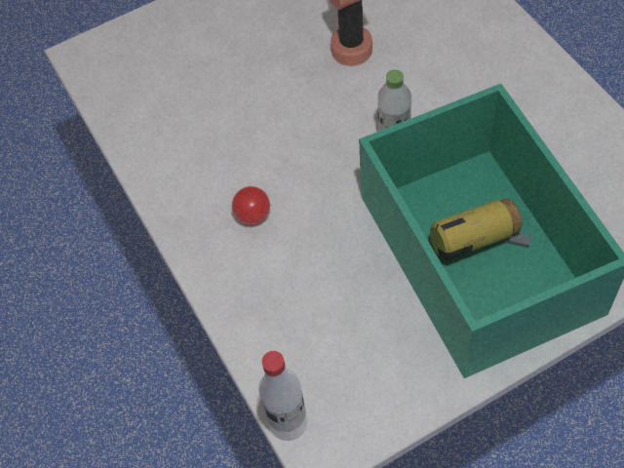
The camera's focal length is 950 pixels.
Prompt: How far away from the viewer does the bottle at (282, 398) sit?
Response: approx. 1.32m

Prompt: If I'm looking through this camera, how far away is the jar at (475, 228)?
Response: approx. 1.53m

Prompt: I need to know: is the spot at (18, 442) over 0.9m from the camera?
Response: yes

Prompt: Determine whether the block at (519, 240) is located at a distance greater than 0.83m from the camera.
Response: yes

